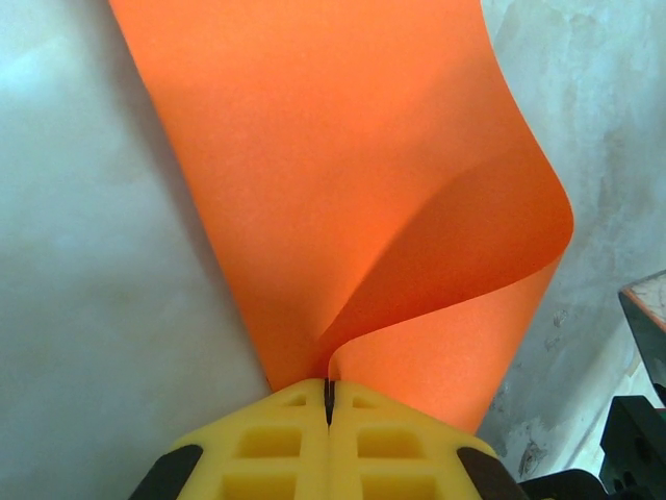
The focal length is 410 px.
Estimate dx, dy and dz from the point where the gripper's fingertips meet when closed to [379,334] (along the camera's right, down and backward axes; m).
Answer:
(0.012, -0.014, -0.007)

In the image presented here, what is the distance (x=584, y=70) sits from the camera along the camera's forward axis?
0.495ft

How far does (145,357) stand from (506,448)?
134 millimetres

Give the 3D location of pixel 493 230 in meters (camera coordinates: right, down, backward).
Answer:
(0.050, -0.007, -0.121)

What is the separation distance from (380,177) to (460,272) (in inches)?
1.53

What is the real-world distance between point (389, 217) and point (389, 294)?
0.019 meters

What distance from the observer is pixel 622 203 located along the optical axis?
0.183 metres

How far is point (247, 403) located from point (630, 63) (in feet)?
0.667

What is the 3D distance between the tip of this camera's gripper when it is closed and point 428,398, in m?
0.032

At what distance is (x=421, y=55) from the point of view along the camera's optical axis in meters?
0.099

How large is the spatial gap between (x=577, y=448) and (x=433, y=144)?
16.5 cm

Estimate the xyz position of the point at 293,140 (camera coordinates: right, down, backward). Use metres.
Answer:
(-0.006, -0.023, -0.083)

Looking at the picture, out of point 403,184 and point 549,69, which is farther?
point 549,69

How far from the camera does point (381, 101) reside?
3.72 inches

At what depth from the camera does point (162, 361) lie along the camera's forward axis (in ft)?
0.245

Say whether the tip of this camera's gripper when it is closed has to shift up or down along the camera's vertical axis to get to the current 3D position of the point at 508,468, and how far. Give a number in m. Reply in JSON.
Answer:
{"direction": "down", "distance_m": 0.045}

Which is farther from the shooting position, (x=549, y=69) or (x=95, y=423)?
(x=549, y=69)

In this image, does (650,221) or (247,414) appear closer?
(247,414)

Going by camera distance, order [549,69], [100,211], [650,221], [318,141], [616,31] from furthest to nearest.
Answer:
[650,221] > [616,31] > [549,69] > [318,141] > [100,211]

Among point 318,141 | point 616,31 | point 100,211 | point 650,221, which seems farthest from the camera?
point 650,221

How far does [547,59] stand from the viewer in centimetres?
13.6

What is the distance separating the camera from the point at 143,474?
2.95 inches

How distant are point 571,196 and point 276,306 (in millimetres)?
130

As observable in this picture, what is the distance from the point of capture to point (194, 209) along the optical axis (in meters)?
0.075

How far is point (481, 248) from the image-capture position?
119 mm

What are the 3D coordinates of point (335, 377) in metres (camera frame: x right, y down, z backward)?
(0.002, 0.029, -0.094)

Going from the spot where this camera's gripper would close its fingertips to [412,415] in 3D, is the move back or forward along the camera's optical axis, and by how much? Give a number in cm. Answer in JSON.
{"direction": "back", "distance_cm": 2.0}
